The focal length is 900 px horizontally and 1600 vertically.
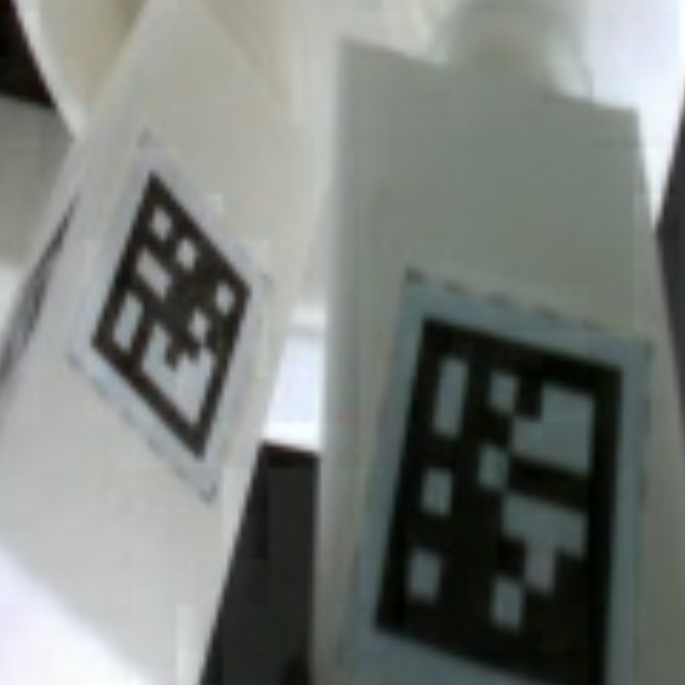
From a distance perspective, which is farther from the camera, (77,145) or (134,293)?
(77,145)

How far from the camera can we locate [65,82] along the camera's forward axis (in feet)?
0.577

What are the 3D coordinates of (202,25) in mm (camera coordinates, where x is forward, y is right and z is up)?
(162, -24, 31)

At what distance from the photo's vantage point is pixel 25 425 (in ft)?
0.442

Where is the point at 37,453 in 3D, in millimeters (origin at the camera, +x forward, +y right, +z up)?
(135, -43, -9)

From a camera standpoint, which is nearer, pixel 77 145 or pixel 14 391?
pixel 14 391

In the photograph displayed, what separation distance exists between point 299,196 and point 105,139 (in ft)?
0.112

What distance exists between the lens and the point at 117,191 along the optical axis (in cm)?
14.8

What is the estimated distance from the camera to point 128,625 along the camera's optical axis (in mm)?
137

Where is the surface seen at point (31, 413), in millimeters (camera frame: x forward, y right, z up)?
(135, -44, -6)

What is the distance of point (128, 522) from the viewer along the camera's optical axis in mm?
139

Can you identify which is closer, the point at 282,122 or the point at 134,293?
the point at 134,293

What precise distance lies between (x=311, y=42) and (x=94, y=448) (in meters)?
0.070

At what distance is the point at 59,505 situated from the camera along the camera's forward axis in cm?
13.5

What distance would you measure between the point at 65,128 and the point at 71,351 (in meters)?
0.084

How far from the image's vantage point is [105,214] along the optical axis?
0.480ft

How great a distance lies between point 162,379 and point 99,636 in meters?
0.024

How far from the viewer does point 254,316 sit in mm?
157

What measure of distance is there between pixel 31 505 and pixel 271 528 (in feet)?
0.460

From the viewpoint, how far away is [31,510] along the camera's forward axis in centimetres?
13.3

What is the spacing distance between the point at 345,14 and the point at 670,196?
0.259 ft
